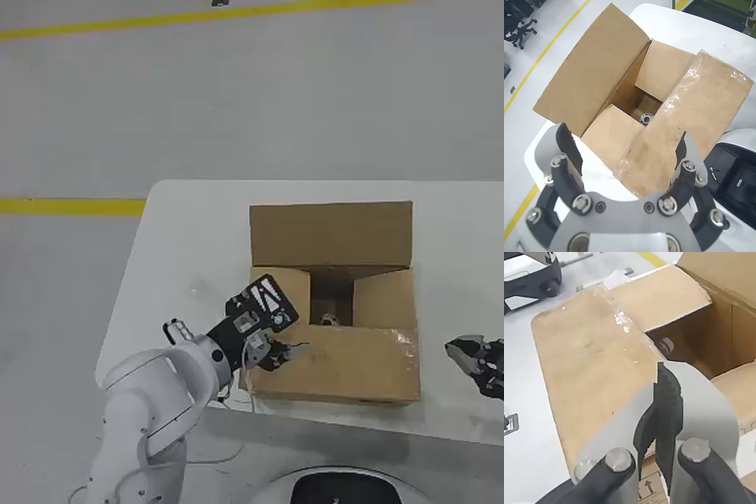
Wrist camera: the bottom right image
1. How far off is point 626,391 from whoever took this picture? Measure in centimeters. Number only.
25.4
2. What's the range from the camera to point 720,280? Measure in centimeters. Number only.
36.6
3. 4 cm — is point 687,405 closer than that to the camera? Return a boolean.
False
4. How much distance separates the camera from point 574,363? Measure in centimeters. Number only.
30.8
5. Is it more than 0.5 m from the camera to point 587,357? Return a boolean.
False
